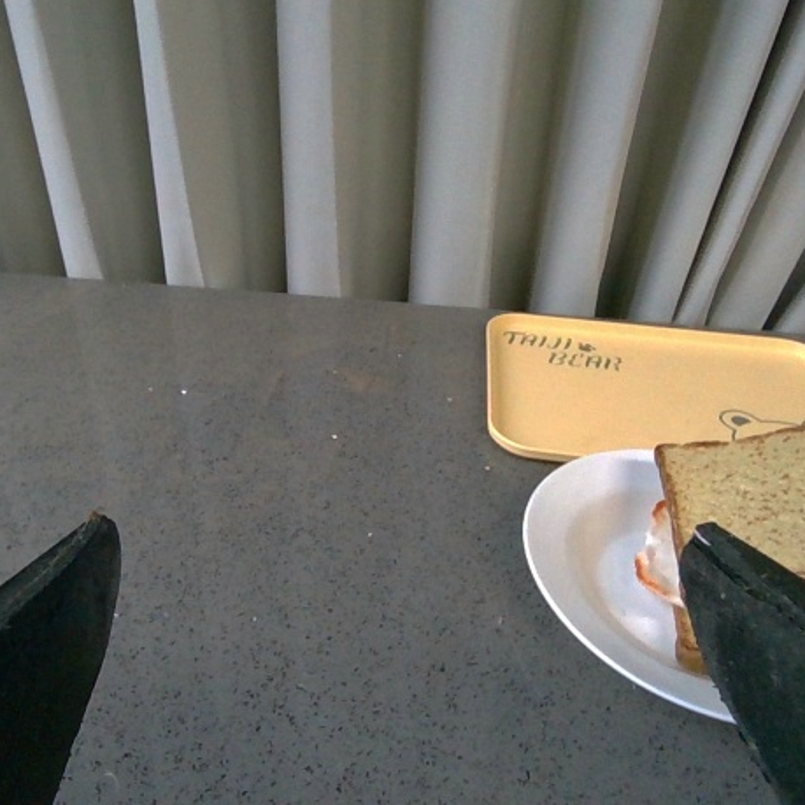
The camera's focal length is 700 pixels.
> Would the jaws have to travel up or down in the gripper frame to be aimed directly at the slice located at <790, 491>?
To aim directly at the slice located at <790, 491>, the end effector must shift, in its own frame, down.
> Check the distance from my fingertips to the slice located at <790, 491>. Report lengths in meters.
The distance separating the slice located at <790, 491> from the fingertips is 0.363 meters.
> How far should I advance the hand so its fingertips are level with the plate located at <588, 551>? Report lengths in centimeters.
Depth-wise, along the approach, the plate located at <588, 551> lies in front of the fingers by 23.8 centimeters.
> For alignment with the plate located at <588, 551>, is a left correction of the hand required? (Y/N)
N
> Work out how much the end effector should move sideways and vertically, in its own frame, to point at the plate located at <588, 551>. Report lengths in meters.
The alignment correction needed for the plate located at <588, 551> in the gripper's frame is 0.145 meters right and 0.222 meters down.
